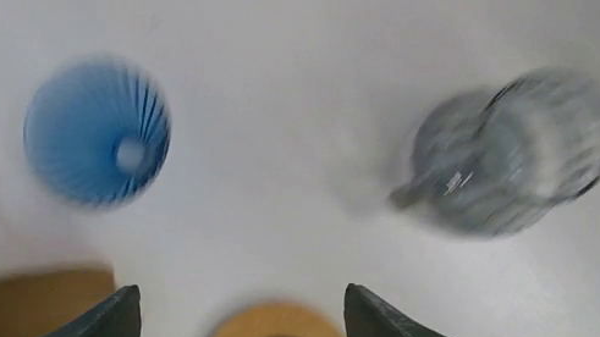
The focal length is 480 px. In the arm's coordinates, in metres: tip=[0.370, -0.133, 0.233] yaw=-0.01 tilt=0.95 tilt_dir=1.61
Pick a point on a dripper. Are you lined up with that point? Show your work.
Dripper: at (97, 131)
Spot straight below the gripper: (262, 280)
Error right in the picture ≈ -0.112 m
Error up in the picture ≈ 0.104 m
Picture right, in the arm's axes = (cos(yaw), sin(yaw)) = (cos(-0.01), sin(-0.01)) = (1.000, -0.010)
Picture up, in the arm's axes = (-sin(yaw), cos(yaw)) = (0.010, 1.000)
Move = error right × picture right + error up × picture up = -0.112 × (1.000, -0.010) + 0.104 × (0.010, 1.000) = (-0.111, 0.105) m
Goal = tip + move = (0.370, -0.133) + (-0.111, 0.105) = (0.259, -0.028) m
Distance to move = √((-0.111)² + 0.105²) = 0.153 m
Lined up (within 0.02 m)? 0.153 ≥ 0.02, so no
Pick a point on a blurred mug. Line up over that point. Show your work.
Blurred mug: at (513, 155)
Spot straight below the gripper: (262, 280)
Error right in the picture ≈ 0.145 m
Error up in the picture ≈ 0.071 m
Picture right, in the arm's axes = (cos(yaw), sin(yaw)) = (cos(-0.01), sin(-0.01)) = (1.000, -0.010)
Picture up, in the arm's axes = (-sin(yaw), cos(yaw)) = (0.010, 1.000)
Move = error right × picture right + error up × picture up = 0.145 × (1.000, -0.010) + 0.071 × (0.010, 1.000) = (0.146, 0.070) m
Goal = tip + move = (0.370, -0.133) + (0.146, 0.070) = (0.516, -0.063) m
Distance to move = √(0.146² + 0.070²) = 0.162 m
Already lined up (within 0.02 m)? 0.162 ≥ 0.02, so no
